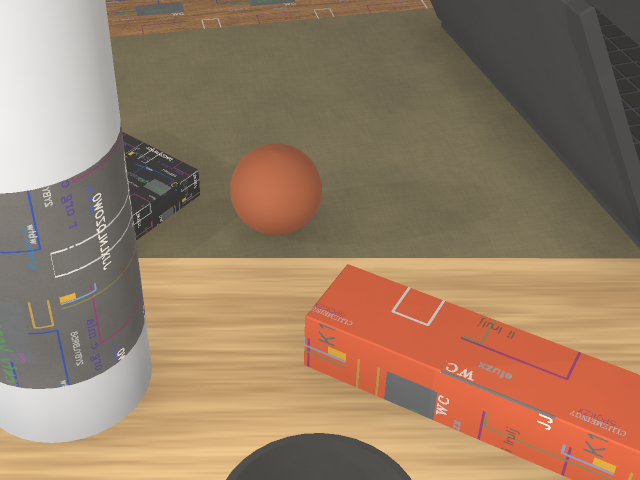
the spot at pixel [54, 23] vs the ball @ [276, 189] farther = the ball @ [276, 189]
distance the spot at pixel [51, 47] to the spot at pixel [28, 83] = 16 mm
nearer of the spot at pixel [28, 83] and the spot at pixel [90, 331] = the spot at pixel [28, 83]
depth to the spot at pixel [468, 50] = 774 mm
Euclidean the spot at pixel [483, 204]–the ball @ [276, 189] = 148 mm
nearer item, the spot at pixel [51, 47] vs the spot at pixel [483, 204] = the spot at pixel [51, 47]
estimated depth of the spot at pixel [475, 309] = 566 mm
